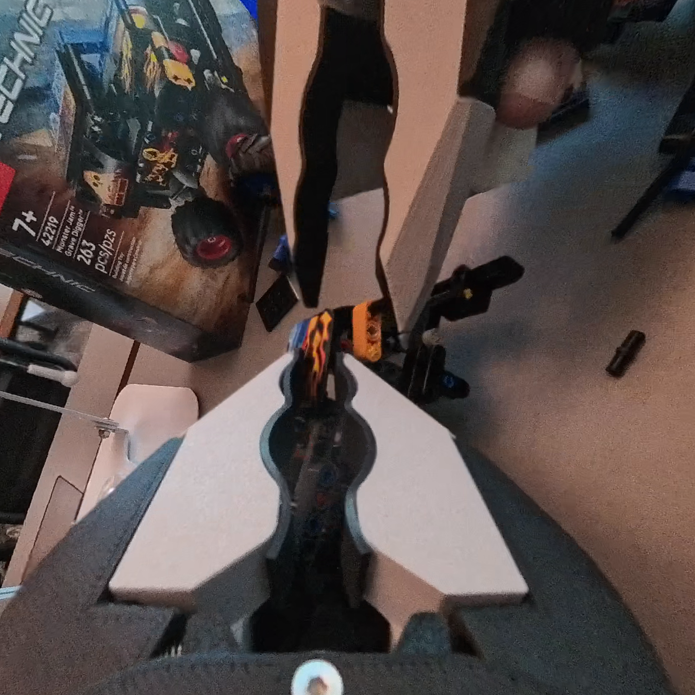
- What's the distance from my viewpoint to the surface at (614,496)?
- 14.0 cm
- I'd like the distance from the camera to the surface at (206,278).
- 29.2 cm
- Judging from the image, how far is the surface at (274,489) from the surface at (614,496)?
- 12.4 cm
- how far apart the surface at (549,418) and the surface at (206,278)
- 23.1 cm
